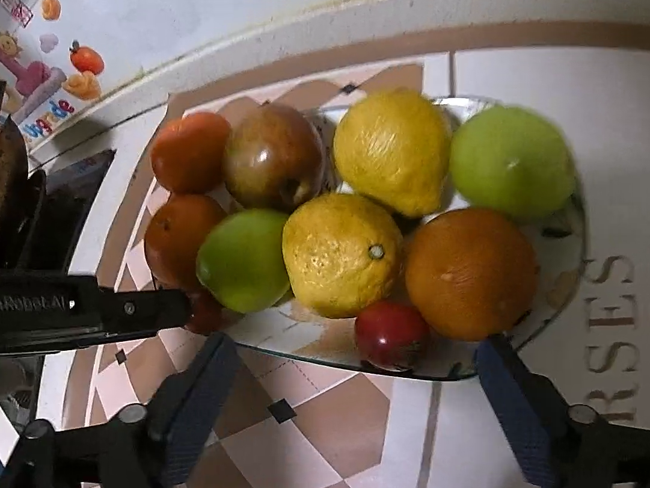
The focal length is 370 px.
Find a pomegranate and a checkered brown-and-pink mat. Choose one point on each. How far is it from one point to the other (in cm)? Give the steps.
Pomegranate: at (272, 155), depth ≈ 19.7 cm
Checkered brown-and-pink mat: at (299, 432), depth ≈ 18.5 cm
Offset across the image ≈ 15.3 cm
Depth offset = 19.7 - 18.5 = 1.2 cm
Straight-line distance = √(offset across the image² + depth offset²) = √(15.3² + 1.2²) = 15.3 cm
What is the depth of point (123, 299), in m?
0.136
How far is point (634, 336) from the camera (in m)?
0.143
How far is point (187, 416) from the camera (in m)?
0.075
